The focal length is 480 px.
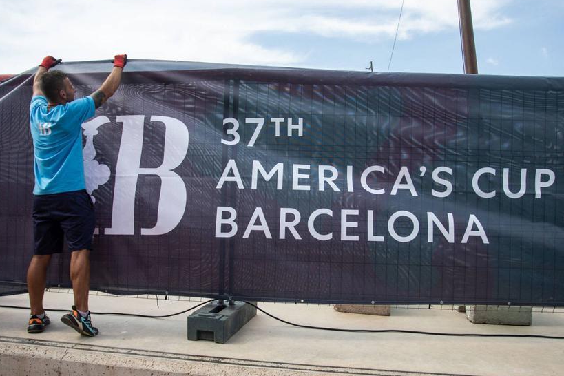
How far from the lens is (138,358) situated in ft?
9.80

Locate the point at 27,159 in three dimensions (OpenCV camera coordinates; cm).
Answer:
(-202, -22, 395)

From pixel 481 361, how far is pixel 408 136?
1.66 meters

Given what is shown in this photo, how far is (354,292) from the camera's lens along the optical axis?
353 centimetres

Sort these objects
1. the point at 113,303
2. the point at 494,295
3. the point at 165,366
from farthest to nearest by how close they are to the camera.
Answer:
1. the point at 113,303
2. the point at 494,295
3. the point at 165,366

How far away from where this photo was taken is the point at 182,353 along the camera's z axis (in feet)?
10.1

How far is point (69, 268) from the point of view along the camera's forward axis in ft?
12.1

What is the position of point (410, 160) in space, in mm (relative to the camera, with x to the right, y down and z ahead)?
(973, -209, 3598)

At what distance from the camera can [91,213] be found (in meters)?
3.58

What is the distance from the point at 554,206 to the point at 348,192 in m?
1.54

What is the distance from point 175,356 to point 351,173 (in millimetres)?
1777

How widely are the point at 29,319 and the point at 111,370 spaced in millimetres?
1212

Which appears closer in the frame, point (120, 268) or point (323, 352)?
point (323, 352)

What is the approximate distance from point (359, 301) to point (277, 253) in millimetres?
699

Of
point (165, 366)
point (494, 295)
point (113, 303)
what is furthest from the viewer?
point (113, 303)

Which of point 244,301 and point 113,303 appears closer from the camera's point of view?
point 244,301

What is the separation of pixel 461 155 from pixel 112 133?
107 inches

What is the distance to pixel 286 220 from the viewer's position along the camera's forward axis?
3607 millimetres

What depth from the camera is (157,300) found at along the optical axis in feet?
13.6

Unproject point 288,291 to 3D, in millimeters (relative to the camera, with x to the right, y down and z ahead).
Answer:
(48, 774, 3555)

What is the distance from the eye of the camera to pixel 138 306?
4554mm

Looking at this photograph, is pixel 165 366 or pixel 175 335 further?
pixel 175 335

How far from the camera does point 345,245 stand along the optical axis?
3558 mm
